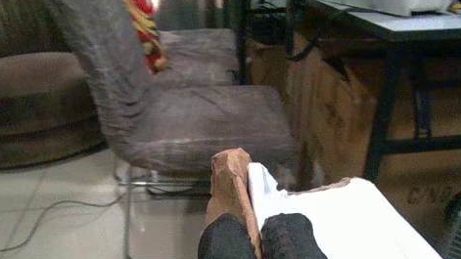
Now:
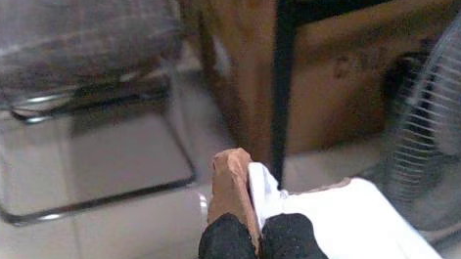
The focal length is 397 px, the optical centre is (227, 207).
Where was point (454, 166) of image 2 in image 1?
out of view
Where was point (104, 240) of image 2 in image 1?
out of view
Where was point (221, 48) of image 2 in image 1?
[319, 167]
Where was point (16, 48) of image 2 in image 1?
[188, 140]
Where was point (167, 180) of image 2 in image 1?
out of view
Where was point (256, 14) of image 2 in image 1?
[353, 145]
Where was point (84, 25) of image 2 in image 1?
[233, 134]
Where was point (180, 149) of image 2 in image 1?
hidden
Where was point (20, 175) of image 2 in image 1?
[142, 233]
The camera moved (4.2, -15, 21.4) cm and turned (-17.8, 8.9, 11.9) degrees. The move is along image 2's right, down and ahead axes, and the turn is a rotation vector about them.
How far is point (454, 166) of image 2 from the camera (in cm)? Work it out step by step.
In image 1: out of view, so can't triangulate
Estimated depth ≈ 66.6 cm
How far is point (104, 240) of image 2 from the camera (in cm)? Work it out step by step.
In image 1: out of view, so can't triangulate
Estimated depth ≈ 92.1 cm
